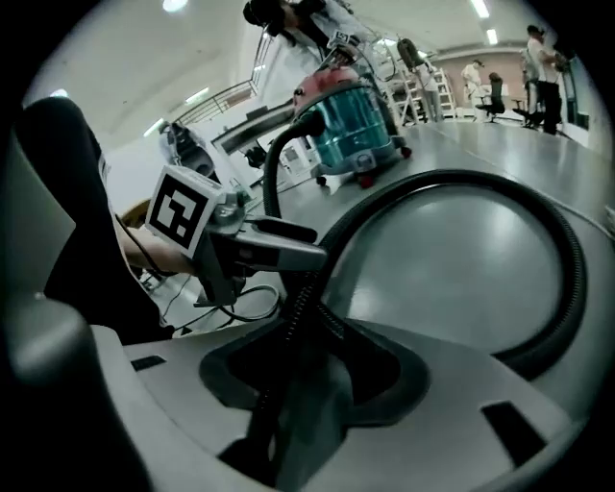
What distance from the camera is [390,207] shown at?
1.069 ft

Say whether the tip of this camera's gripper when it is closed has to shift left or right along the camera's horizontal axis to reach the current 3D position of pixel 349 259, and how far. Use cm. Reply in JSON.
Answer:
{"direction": "right", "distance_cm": 7.8}

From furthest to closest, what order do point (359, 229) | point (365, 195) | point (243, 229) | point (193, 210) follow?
point (365, 195), point (359, 229), point (243, 229), point (193, 210)

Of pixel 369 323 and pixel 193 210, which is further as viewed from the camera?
pixel 369 323

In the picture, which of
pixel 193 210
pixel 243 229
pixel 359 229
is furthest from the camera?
pixel 359 229

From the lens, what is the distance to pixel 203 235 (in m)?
0.122

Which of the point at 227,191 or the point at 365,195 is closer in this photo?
the point at 227,191

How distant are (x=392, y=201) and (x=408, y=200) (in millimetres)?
54

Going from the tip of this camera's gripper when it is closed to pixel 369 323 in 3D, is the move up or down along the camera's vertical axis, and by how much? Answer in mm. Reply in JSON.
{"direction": "down", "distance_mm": 45}

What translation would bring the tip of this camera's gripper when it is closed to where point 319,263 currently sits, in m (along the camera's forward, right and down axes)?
(0.054, 0.016, -0.037)

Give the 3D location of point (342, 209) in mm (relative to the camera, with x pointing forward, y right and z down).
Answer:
(421, 93, -118)

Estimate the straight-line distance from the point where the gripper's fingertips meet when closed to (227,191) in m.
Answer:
0.171

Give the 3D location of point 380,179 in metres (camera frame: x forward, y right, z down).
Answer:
(0.460, 0.243, -0.250)

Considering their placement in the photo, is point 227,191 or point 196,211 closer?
point 196,211

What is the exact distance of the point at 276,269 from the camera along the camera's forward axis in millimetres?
153

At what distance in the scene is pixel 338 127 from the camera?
39.7 centimetres

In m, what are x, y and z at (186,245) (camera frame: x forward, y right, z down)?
(0.115, -0.120, -0.004)

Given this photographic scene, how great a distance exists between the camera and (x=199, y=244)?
124mm

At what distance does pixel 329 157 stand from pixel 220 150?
134.7 centimetres

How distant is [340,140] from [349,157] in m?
0.065

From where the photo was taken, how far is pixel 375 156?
1.406 ft

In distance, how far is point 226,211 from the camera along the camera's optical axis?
143 mm

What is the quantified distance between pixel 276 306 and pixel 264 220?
0.554ft

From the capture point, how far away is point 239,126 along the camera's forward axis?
1116mm

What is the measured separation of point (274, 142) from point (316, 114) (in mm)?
179

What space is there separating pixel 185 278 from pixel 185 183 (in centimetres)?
93.6

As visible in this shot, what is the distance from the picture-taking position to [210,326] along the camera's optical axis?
31.8cm
